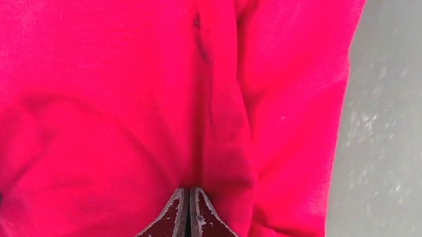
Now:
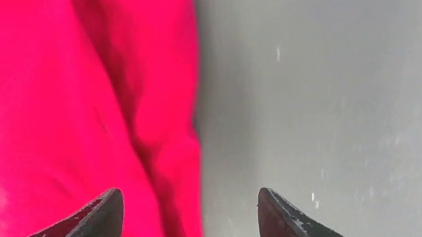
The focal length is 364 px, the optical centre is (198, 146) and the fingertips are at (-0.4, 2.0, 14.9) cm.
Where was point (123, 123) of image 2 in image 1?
[234, 27]
